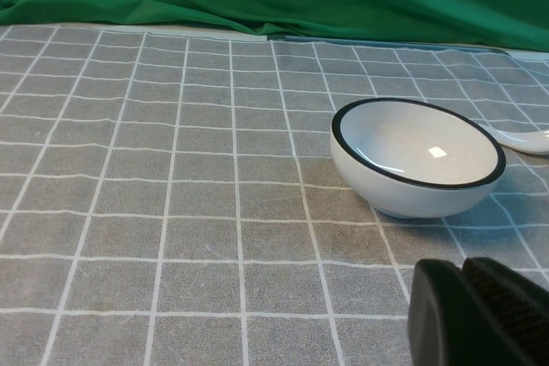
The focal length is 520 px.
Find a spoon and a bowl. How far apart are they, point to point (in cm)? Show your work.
Spoon: pixel (539, 143), depth ≈ 43.2 cm
Bowl: pixel (419, 160), depth ≈ 37.0 cm
Offset across the image ≈ 12.0 cm
Depth offset = 43.2 - 37.0 = 6.2 cm
Total distance = √(offset across the image² + depth offset²) = √(12.0² + 6.2²) = 13.5 cm
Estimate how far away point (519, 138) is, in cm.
44.1
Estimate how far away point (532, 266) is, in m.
0.327
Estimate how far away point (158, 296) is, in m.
0.282
